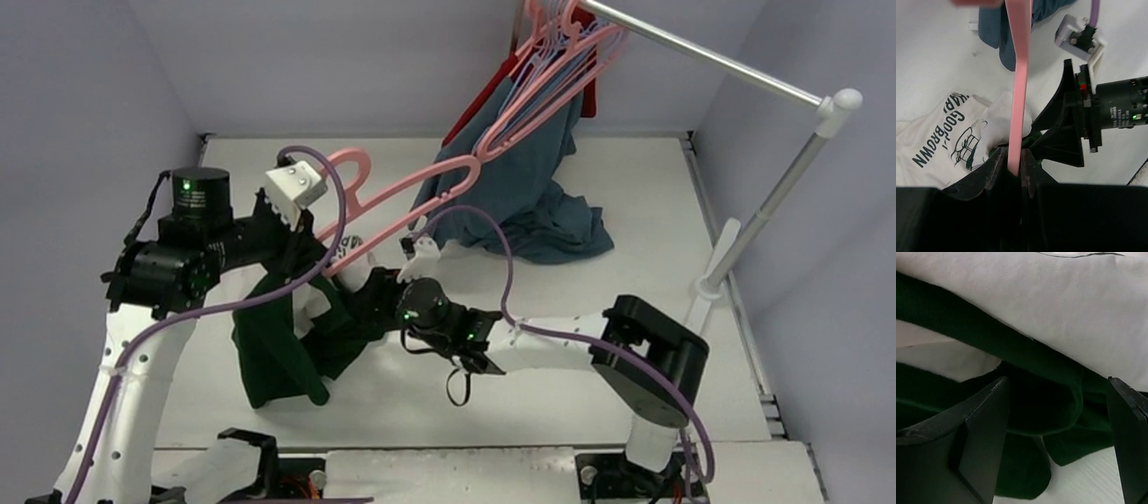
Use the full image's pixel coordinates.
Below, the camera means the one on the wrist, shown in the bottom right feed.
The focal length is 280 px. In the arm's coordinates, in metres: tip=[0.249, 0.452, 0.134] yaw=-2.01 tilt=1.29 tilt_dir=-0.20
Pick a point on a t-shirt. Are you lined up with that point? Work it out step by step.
T-shirt: at (1130, 311)
Where the gripper would land, going straight down: (1078, 388)
Offset right in the image ~ 0.031 m
Offset up in the image ~ 0.048 m
Image right, in the arm's axes = (cos(yaw), sin(yaw)) = (cos(-2.01), sin(-2.01)) = (-0.425, -0.905)
Image up, in the arm's axes = (-sin(yaw), cos(yaw)) = (0.905, -0.425)
Move = offset right * image right + offset up * image up = 0.031 * (-0.425, -0.905) + 0.048 * (0.905, -0.425) = (0.030, -0.048) m
New position = tip + move = (0.249, 0.452) + (0.030, -0.048) = (0.279, 0.404) m
Length of the move = sqrt(0.030**2 + (-0.048)**2) = 0.057 m
Lined up (within 0.02 m)? 0.057 >= 0.02, so no
